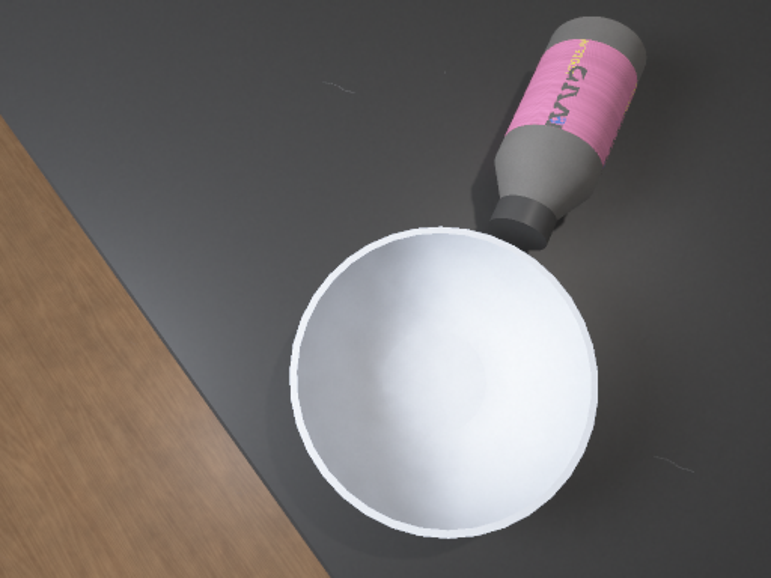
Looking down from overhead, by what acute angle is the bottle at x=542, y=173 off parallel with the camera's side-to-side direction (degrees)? 65
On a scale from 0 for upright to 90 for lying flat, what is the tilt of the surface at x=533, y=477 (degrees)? 23
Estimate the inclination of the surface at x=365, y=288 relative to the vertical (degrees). 31
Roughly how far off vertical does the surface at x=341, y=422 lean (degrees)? 39
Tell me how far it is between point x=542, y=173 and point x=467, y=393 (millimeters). 111
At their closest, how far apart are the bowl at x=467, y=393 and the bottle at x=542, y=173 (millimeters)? 15
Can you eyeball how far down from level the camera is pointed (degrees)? 75
